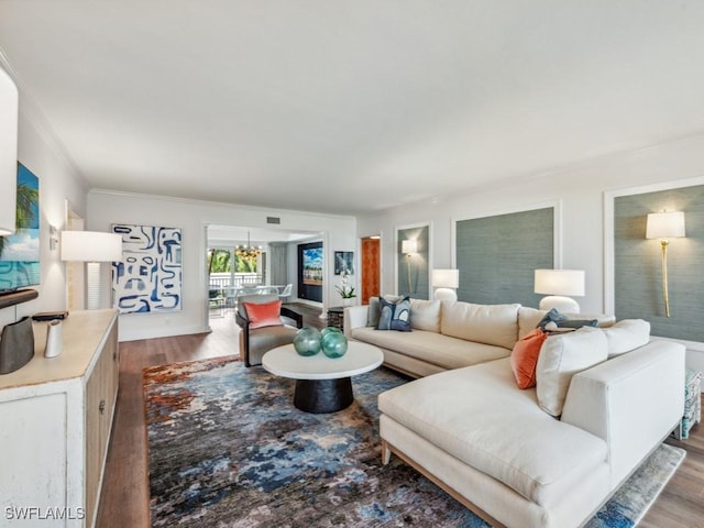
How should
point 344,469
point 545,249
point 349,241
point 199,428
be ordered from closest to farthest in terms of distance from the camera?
1. point 344,469
2. point 199,428
3. point 545,249
4. point 349,241

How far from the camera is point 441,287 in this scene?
568 centimetres

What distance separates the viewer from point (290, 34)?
5.71 feet

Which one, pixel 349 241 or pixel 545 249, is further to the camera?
pixel 349 241

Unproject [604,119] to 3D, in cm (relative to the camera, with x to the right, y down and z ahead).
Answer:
(213, -122, 275)

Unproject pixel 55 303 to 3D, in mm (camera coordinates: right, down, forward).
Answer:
(-2711, 357, 2980)

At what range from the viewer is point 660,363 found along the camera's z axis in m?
1.97

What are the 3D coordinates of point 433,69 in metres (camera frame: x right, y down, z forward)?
(0.51, -1.21, 2.04)

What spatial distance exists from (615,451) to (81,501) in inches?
91.2

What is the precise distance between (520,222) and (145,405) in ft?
16.3

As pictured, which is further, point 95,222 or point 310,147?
point 95,222

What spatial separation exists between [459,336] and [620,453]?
6.30ft

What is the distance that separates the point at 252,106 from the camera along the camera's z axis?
250 cm

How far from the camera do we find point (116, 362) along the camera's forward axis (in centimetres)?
304

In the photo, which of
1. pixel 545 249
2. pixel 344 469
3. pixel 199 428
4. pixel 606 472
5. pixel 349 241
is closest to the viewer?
pixel 606 472

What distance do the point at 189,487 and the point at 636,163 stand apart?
195 inches

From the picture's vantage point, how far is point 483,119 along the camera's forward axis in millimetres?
2732

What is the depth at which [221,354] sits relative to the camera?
4.52m

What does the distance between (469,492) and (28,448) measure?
1.76 m

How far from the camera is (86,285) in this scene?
14.8 feet

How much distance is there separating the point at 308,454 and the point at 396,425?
26.2 inches

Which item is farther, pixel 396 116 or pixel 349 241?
pixel 349 241

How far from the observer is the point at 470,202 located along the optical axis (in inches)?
212
